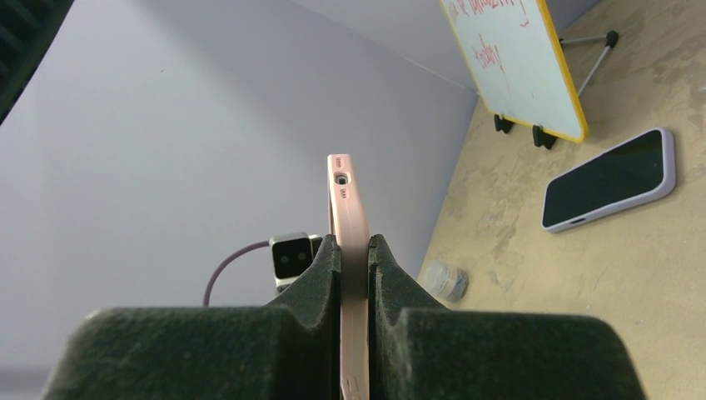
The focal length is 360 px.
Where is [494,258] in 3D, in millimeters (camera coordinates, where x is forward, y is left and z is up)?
(537, -201, -78)

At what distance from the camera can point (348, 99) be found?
0.850m

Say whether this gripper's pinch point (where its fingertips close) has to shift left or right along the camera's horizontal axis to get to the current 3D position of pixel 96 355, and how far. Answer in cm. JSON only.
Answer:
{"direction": "left", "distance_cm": 2.2}

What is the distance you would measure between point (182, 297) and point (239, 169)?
288 millimetres

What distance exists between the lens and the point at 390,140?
85.6cm

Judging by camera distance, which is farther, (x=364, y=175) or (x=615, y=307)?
(x=364, y=175)

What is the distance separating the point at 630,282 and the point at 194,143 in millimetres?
774

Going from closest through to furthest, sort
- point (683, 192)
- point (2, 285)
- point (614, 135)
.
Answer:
point (683, 192)
point (614, 135)
point (2, 285)

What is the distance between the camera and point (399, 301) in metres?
0.080

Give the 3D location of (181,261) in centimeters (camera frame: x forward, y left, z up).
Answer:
(73.8, 36.5, -11.3)

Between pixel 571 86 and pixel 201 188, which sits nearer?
pixel 571 86

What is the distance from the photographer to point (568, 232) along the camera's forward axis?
415mm

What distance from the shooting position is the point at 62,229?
2.307 feet

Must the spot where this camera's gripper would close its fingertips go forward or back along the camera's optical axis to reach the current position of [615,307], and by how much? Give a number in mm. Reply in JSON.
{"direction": "forward", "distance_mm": 171}

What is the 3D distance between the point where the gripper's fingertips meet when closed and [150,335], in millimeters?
118

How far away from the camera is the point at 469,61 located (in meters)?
0.665

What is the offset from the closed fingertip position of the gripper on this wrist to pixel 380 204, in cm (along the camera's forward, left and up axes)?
(68.2, -4.8, 1.9)

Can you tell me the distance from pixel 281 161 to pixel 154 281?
0.357 m

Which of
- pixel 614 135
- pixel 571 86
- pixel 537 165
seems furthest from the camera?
pixel 537 165

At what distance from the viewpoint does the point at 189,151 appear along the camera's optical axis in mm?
767

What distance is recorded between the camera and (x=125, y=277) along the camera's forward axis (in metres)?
0.715

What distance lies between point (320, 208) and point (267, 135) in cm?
20.1

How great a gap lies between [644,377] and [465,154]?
1.942 ft

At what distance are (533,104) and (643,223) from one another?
0.736 ft

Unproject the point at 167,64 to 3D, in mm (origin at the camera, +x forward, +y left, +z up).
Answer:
(779, 418, 308)

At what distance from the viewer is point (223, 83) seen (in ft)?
2.618

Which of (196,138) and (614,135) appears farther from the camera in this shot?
(196,138)
